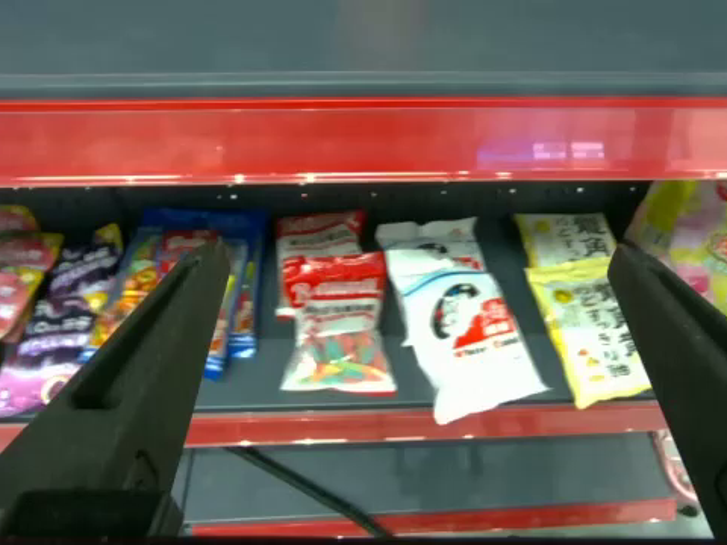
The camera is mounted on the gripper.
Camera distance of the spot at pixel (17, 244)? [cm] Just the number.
67.8
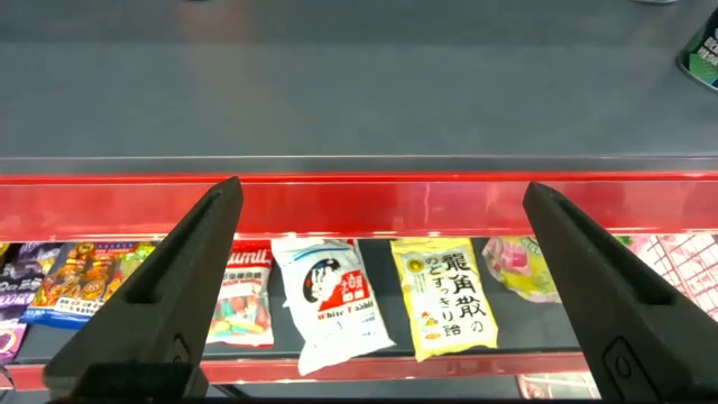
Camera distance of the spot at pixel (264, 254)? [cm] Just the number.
56.6
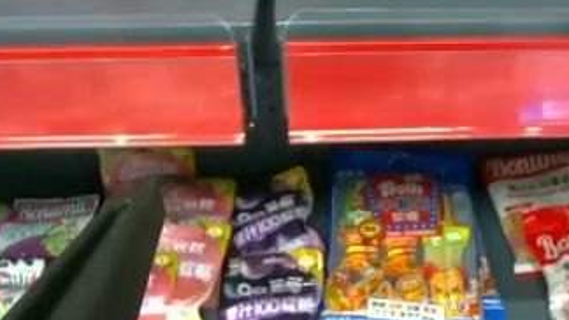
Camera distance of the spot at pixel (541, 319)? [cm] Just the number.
53.8
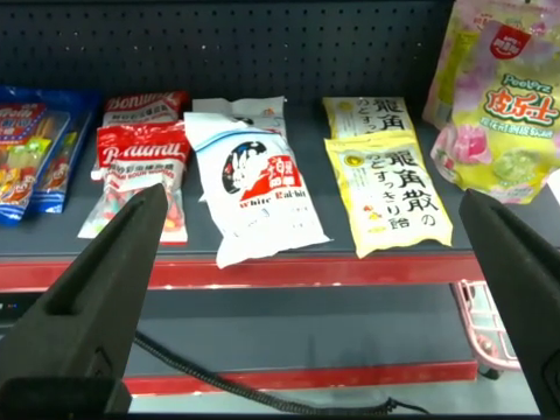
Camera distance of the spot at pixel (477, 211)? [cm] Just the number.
11.8
